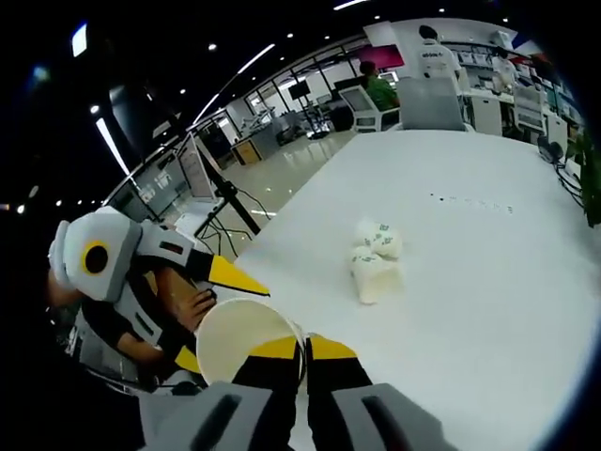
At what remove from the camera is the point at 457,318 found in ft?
0.721

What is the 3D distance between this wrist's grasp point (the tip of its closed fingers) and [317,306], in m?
0.245

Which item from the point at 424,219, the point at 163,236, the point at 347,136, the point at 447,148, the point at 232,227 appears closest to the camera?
the point at 163,236

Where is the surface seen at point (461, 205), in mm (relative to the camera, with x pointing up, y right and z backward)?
(88, 387, -356)

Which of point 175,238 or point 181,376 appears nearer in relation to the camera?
point 175,238

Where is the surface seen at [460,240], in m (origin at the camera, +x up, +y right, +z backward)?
(0.003, 0.323, -0.306)

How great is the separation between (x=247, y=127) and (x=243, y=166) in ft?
3.758

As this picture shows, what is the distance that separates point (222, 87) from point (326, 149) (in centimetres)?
359.6

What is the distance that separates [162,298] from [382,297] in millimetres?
328

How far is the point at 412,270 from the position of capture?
32.2 centimetres

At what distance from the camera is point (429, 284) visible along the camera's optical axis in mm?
286

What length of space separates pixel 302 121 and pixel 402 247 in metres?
5.325

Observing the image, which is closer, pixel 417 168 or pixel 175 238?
pixel 175 238

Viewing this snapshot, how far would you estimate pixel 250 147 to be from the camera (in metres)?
4.349

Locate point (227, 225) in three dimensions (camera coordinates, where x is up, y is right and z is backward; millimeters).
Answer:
(243, -1094, -2779)

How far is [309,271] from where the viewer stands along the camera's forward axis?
0.437m

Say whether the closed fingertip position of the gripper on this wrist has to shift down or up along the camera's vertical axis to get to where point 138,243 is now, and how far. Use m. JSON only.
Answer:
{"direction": "up", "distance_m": 0.053}

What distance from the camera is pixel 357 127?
1.849 meters

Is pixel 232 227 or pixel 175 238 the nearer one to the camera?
pixel 175 238

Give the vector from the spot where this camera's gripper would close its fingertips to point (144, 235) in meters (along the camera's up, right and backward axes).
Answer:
(0.061, -0.157, -0.012)

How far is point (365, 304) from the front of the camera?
321 millimetres

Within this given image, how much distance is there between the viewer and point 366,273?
0.299 metres

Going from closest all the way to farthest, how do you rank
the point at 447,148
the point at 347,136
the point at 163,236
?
the point at 163,236
the point at 447,148
the point at 347,136

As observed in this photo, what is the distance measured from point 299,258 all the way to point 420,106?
134.8 centimetres

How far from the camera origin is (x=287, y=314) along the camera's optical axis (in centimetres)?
37.7

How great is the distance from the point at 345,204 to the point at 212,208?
40.2 centimetres

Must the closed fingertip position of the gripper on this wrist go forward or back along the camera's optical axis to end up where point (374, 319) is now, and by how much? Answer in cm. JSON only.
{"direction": "forward", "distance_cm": 16.6}
